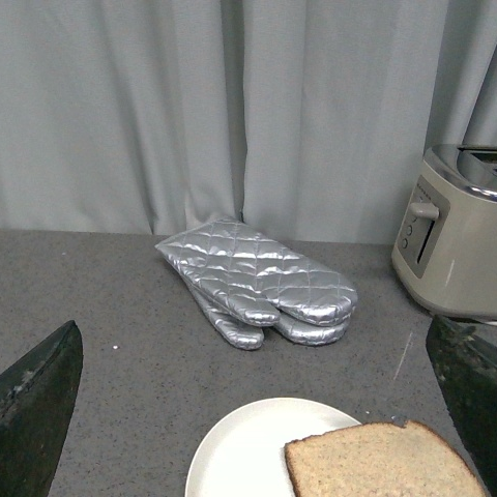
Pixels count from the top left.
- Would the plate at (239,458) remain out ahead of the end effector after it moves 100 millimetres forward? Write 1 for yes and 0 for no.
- 1
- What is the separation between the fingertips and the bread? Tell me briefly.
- 341 millimetres in a straight line.
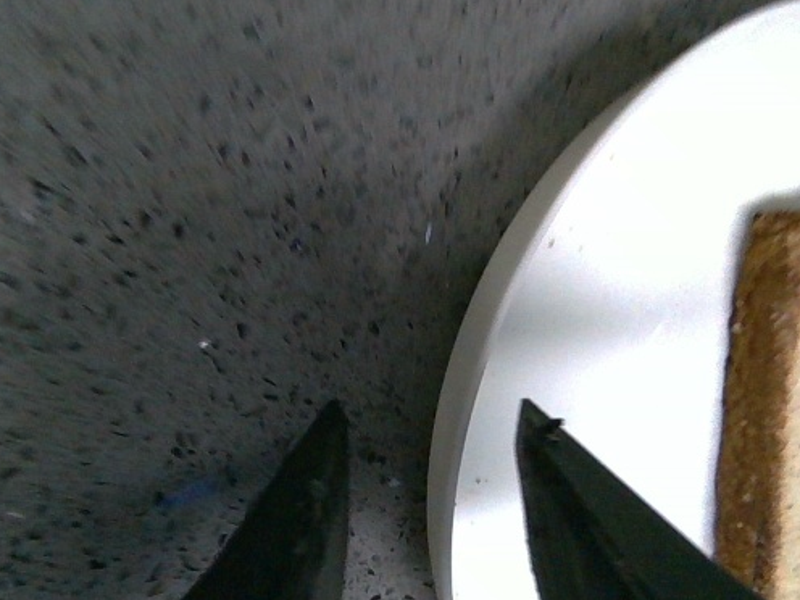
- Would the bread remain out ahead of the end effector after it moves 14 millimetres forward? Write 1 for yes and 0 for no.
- 1
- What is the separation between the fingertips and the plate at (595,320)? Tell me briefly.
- 53 millimetres in a straight line.
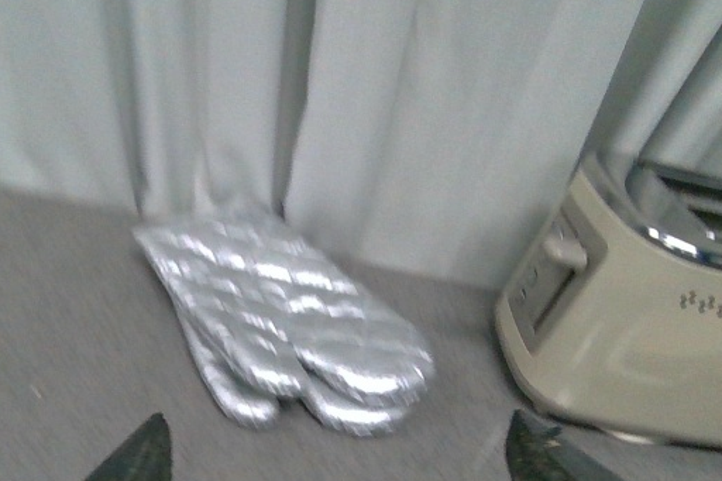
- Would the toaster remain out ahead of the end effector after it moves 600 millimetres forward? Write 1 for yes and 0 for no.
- 0
